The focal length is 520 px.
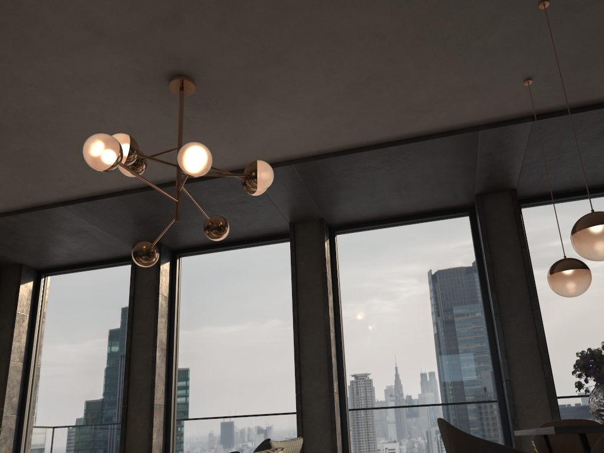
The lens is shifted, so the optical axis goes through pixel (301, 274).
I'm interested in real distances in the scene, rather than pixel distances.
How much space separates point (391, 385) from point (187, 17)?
367cm

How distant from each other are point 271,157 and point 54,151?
1741mm

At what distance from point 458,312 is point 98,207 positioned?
144 inches

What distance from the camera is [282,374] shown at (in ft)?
17.8

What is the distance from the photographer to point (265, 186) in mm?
3276

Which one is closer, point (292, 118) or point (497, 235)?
point (292, 118)

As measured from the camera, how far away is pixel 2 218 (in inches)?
205

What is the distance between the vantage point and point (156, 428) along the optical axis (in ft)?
17.7

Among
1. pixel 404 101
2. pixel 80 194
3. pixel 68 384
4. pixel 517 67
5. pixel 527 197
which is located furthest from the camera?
pixel 68 384

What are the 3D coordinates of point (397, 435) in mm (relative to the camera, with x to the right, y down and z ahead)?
(912, 1529, 4956)

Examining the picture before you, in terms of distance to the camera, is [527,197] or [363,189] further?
[527,197]

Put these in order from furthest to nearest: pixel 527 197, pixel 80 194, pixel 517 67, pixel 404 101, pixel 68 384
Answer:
1. pixel 68 384
2. pixel 527 197
3. pixel 80 194
4. pixel 404 101
5. pixel 517 67

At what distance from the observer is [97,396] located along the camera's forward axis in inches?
235

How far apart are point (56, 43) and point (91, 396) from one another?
4.12m

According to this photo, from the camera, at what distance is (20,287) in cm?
636

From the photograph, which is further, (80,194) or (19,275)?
(19,275)

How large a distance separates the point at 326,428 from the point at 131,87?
3.34 meters

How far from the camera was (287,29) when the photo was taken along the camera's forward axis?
3049 mm

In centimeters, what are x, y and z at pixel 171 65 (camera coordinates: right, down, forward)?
(-82, -132, 330)

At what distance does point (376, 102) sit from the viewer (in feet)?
12.3

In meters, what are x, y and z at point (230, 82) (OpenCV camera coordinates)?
(-0.47, -1.28, 3.47)

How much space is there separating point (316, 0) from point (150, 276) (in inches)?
152

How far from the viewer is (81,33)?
119 inches
